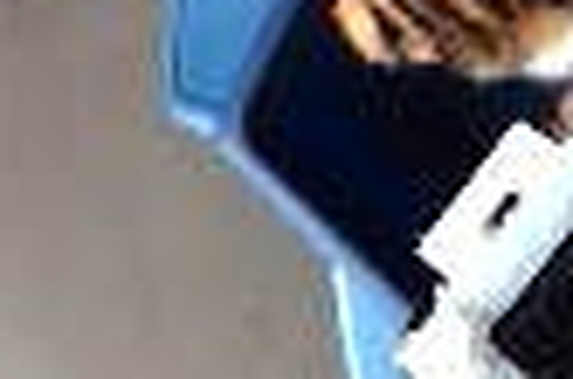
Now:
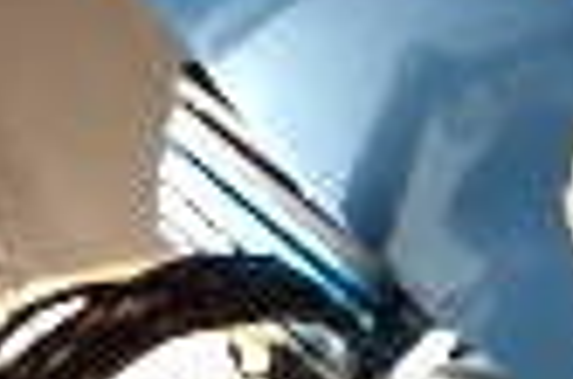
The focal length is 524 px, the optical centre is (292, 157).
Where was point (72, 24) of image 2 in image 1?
[75, 212]
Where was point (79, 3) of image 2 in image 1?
[90, 198]
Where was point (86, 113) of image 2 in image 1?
[60, 298]
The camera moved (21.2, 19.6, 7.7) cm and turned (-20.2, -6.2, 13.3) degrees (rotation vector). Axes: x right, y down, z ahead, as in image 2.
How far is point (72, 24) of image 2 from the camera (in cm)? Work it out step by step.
In image 1: (75, 212)
Lens distortion: too large to triangulate
Depth by eye ≈ 184.1 cm
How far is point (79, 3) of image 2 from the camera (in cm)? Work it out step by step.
In image 1: (90, 198)
Lens distortion: too large to triangulate
Depth by eye ≈ 174.9 cm
